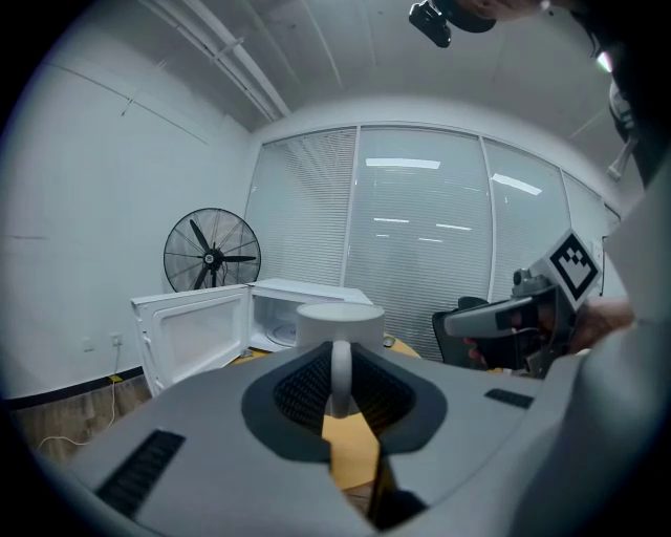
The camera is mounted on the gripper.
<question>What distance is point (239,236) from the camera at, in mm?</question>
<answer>About 1140 mm.</answer>
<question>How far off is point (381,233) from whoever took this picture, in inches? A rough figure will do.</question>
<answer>About 43 in.</answer>
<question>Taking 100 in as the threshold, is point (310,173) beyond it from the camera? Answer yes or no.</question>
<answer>No.</answer>
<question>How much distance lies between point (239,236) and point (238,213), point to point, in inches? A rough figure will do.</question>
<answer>About 19 in.</answer>
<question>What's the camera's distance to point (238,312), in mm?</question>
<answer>About 455 mm.</answer>
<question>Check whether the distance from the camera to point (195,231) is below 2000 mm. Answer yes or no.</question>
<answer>Yes.</answer>
